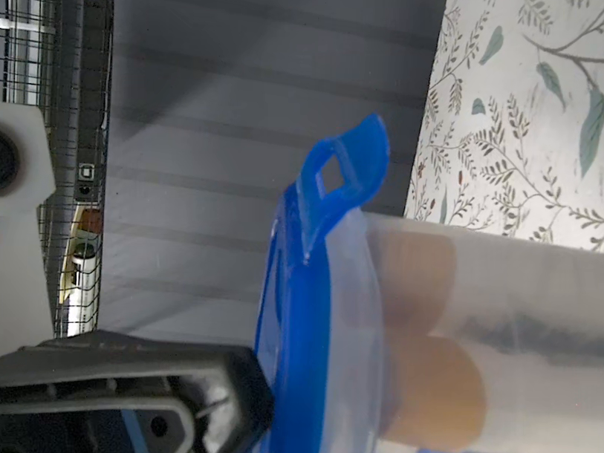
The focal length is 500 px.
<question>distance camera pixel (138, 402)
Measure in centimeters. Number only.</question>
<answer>10.4</answer>
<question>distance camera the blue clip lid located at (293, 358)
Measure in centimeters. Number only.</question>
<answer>9.6</answer>
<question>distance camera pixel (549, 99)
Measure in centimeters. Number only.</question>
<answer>26.4</answer>
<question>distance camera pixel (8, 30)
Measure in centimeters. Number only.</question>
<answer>44.1</answer>
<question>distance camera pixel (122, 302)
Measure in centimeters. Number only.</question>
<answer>55.2</answer>
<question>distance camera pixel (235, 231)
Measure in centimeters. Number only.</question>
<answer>54.4</answer>
